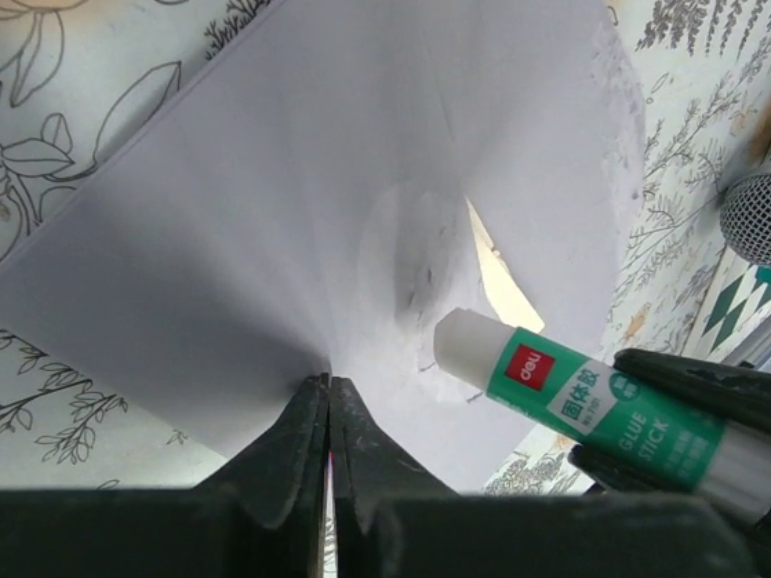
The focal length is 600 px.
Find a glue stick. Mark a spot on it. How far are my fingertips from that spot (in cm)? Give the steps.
Where the fingertips would meet: pixel (329, 388), depth ~ 14.9 cm
Glue stick: pixel (723, 462), depth ~ 11.9 cm
Ahead = object depth - fingertip depth = 11.9 - 14.9 = -3.0 cm
Right of the fingertips ~ 8.0 cm
Down from the fingertips ~ 1.1 cm
Straight-line distance = sqrt(ahead**2 + right**2 + down**2) = sqrt((-3.0)**2 + 8.0**2 + 1.1**2) = 8.6 cm
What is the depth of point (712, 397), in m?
0.12
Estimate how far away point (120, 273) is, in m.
0.10
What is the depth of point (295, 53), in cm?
10.6
